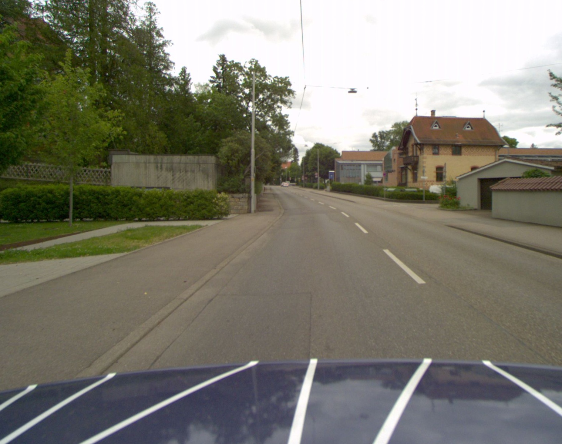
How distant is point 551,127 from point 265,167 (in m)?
16.5

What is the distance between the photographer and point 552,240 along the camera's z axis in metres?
9.39

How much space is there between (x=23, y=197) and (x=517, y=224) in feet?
69.1

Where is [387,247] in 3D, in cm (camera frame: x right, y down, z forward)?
(305, 69, 927)

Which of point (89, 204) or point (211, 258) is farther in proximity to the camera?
point (89, 204)

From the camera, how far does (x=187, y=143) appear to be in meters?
42.4

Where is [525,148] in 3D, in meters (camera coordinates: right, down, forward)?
(45.57, -13.47, 57.00)

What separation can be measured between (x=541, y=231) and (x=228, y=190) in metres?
15.7

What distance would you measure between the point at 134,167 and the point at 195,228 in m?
8.35

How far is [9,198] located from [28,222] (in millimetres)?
1276

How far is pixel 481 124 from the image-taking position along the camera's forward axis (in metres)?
44.2

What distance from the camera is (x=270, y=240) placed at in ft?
37.4

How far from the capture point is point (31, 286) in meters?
6.35

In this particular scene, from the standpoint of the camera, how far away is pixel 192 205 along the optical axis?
16920mm

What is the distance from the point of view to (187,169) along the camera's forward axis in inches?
795

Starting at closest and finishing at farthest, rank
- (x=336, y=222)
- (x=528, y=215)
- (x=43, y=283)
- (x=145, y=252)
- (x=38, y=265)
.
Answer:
(x=43, y=283) < (x=38, y=265) < (x=145, y=252) < (x=528, y=215) < (x=336, y=222)

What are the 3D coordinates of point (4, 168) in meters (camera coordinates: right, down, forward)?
(-7.46, -1.52, 9.95)

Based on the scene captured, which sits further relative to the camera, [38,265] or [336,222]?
[336,222]

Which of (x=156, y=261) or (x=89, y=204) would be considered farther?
(x=89, y=204)

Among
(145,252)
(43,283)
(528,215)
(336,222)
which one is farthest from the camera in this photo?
(336,222)

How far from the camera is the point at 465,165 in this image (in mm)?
42478

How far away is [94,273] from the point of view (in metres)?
7.17

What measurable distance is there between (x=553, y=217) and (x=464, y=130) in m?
38.5
